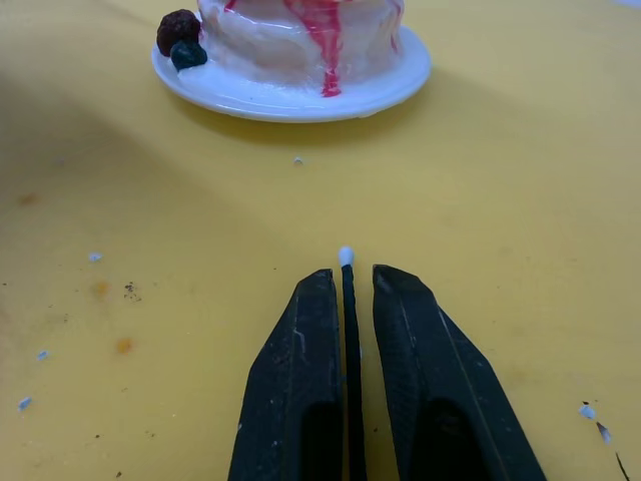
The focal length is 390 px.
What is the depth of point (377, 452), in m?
0.075
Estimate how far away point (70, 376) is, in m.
0.087
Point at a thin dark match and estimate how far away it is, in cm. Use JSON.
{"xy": [353, 345], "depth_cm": 9.1}
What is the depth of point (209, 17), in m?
0.153
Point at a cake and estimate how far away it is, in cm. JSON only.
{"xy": [324, 45], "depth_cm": 14.1}
